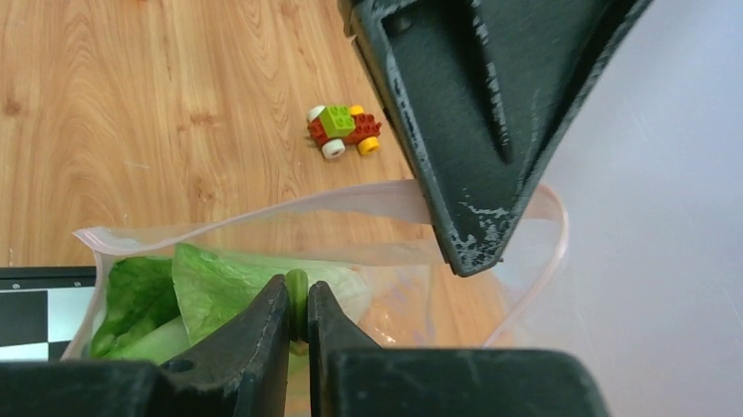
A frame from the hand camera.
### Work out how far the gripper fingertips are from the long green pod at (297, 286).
0.8 cm away.

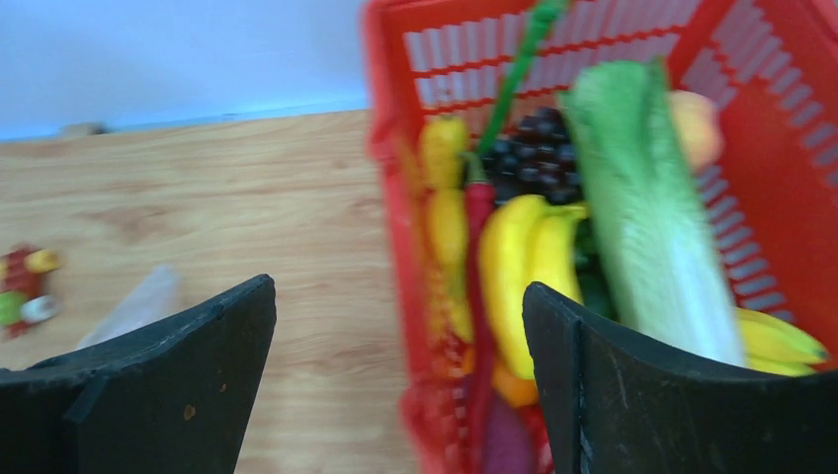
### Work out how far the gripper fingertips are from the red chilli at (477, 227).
21.9 cm away.

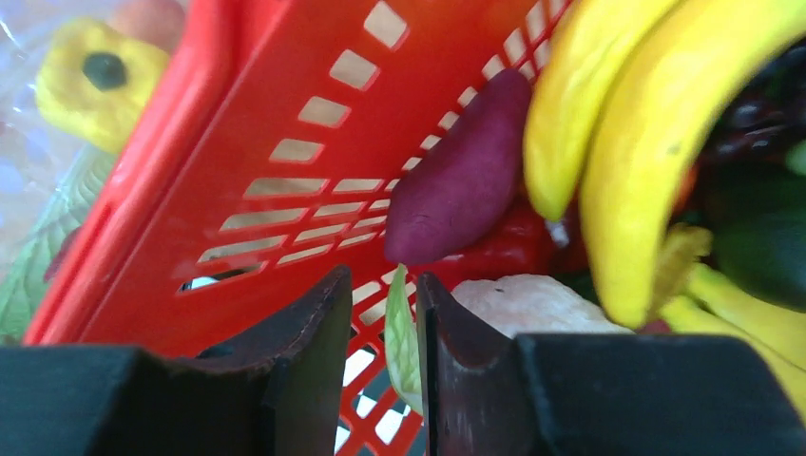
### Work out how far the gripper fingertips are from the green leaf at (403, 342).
3.4 cm away.

